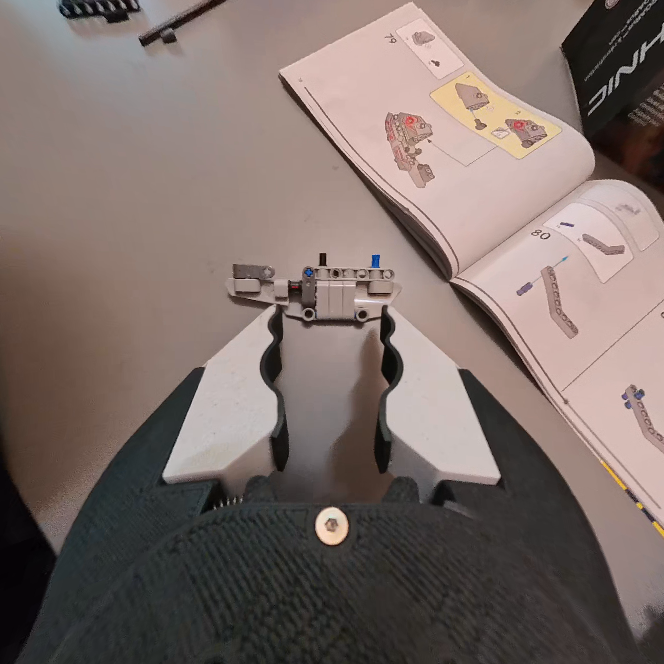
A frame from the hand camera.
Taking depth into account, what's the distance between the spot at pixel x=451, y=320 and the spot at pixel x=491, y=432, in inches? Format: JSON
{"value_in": 5}

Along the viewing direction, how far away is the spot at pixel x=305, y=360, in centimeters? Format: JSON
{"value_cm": 17}

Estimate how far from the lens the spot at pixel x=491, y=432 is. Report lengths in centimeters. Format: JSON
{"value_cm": 7}

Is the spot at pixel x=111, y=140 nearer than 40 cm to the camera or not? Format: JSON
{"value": true}

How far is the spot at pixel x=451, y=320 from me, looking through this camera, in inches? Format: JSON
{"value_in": 7}

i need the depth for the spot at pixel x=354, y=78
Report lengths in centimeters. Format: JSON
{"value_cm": 20}

